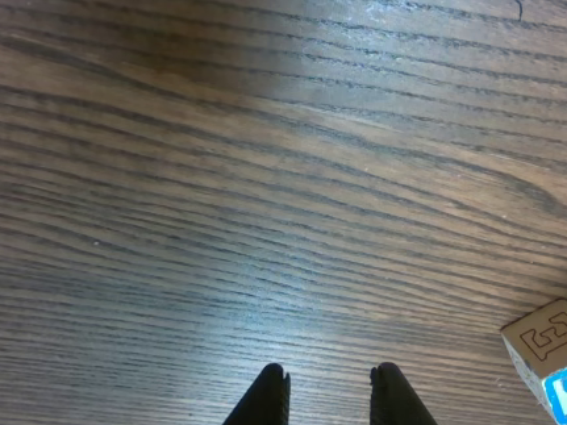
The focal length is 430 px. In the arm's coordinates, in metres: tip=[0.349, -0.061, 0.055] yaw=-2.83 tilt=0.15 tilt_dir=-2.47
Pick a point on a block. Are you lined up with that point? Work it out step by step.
Block: pixel (563, 353)
Where the gripper would land: (297, 260)
Gap right in the image ≈ 0.096 m
Gap up in the image ≈ -0.032 m
Image right, in the arm's axes = (cos(yaw), sin(yaw)) = (cos(-2.83), sin(-2.83)) = (-0.952, -0.307)
Image up, in the arm's axes = (-sin(yaw), cos(yaw)) = (0.307, -0.952)
Move = gap right * image right + gap up * image up = 0.096 * (-0.952, -0.307) + (-0.032) * (0.307, -0.952) = (-0.101, 0.001) m
New position = tip + move = (0.349, -0.061) + (-0.101, 0.001) = (0.248, -0.060) m
Length of the move = sqrt((-0.101)^2 + 0.001^2) = 0.101 m
Lined up (within 0.02 m)? 0.101 >= 0.02, so no
